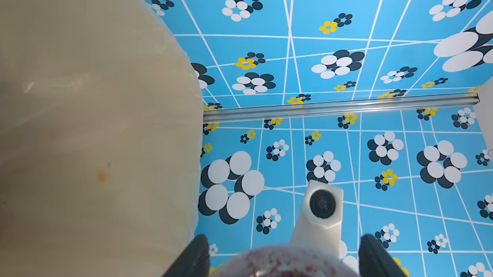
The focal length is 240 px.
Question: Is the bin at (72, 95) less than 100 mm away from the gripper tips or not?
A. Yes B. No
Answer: B

